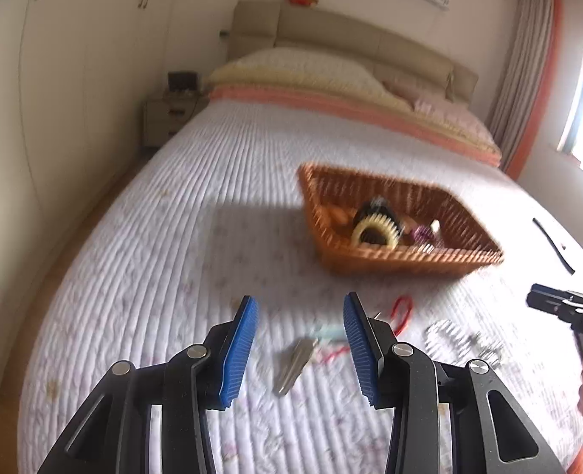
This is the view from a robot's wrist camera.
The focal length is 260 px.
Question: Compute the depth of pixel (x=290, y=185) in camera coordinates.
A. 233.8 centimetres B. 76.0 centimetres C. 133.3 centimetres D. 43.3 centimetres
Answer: D. 43.3 centimetres

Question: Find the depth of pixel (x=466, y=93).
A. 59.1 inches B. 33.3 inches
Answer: A. 59.1 inches

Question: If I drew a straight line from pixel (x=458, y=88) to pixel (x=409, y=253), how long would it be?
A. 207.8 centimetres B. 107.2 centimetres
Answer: A. 207.8 centimetres

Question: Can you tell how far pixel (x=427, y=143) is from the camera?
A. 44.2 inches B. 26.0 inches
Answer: A. 44.2 inches

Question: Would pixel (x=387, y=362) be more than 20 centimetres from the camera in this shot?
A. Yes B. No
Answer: B. No

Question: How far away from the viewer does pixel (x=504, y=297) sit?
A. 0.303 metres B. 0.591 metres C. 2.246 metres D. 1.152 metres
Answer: A. 0.303 metres

